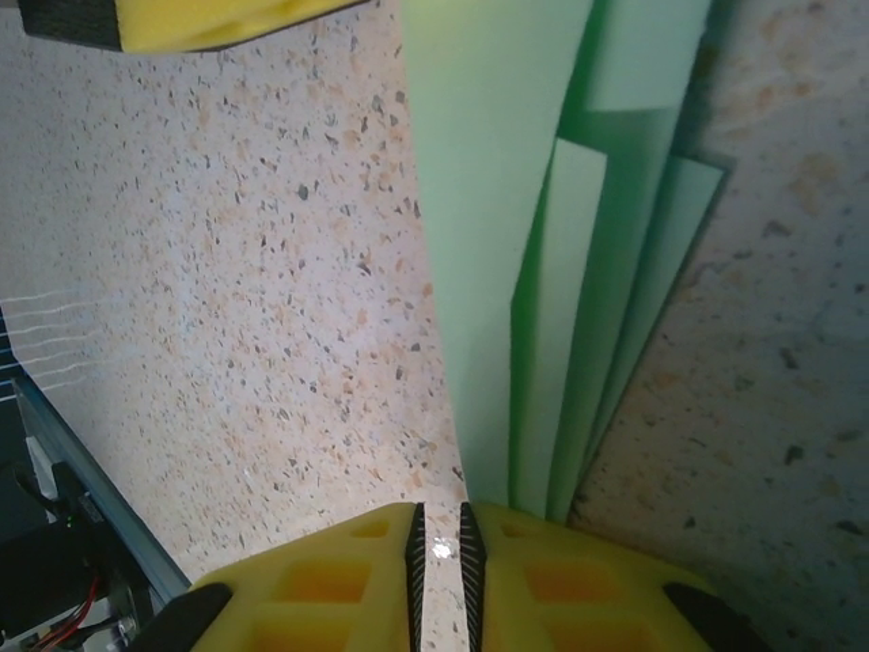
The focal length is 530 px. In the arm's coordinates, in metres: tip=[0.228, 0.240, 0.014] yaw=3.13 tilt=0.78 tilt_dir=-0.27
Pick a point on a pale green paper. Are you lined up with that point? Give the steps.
Pale green paper: pixel (553, 268)
Going straight down, the gripper lands at: (477, 507)
Offset right in the image: about 0.016 m
Offset up in the image: about 0.046 m
Image right, in the arm's axes = (cos(yaw), sin(yaw)) = (cos(3.13), sin(3.13)) = (-1.000, 0.012)
Image up, in the arm's axes = (-sin(yaw), cos(yaw)) = (-0.012, -1.000)
Move = offset right * image right + offset up * image up = 0.016 * (-1.000, 0.012) + 0.046 * (-0.012, -1.000) = (-0.017, -0.046) m
New position = tip + move = (0.228, 0.240) + (-0.017, -0.046) = (0.211, 0.194) m
Distance to move = sqrt((-0.017)^2 + (-0.046)^2) = 0.049 m
Lined up (within 0.02 m)? 0.049 >= 0.02, so no
